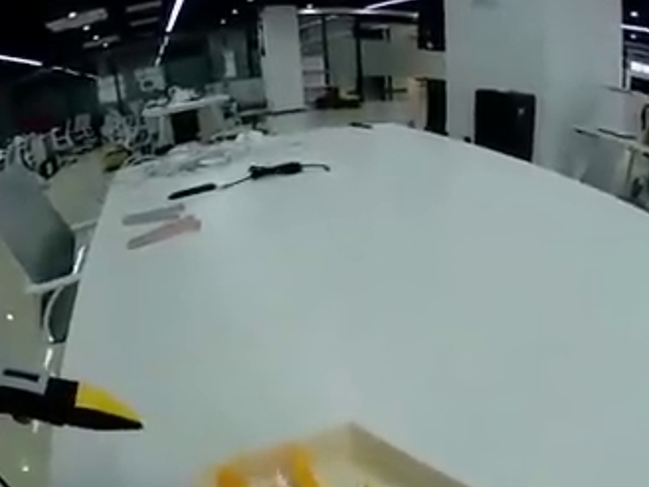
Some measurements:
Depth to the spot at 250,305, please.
Maybe 517 millimeters.
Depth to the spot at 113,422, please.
Maybe 230 millimeters.
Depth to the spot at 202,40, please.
Maybe 5946 millimeters.
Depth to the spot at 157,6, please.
Maybe 5361 millimeters.
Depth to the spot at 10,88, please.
Maybe 5038 millimeters.
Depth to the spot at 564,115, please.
Maybe 2430 millimeters.
